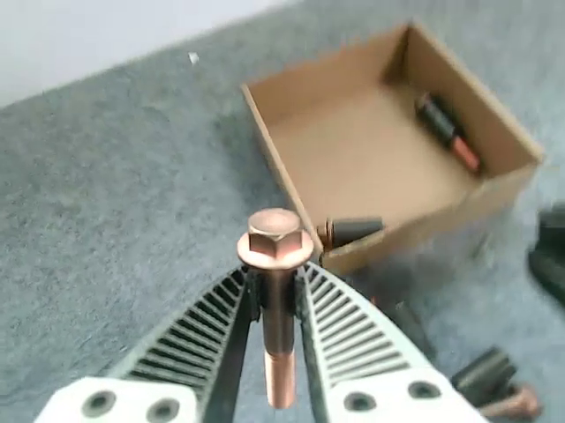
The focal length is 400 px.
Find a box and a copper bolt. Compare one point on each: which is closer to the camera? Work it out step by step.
Box: at (350, 153), depth ≈ 32.3 cm
Copper bolt: at (523, 404), depth ≈ 21.4 cm
Compare the depths: 21.4 < 32.3
Closer: copper bolt
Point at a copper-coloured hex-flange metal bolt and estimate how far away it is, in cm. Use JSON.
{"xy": [275, 247], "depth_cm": 10.7}
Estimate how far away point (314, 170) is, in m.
0.319
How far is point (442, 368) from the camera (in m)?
0.238
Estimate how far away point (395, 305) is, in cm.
25.4
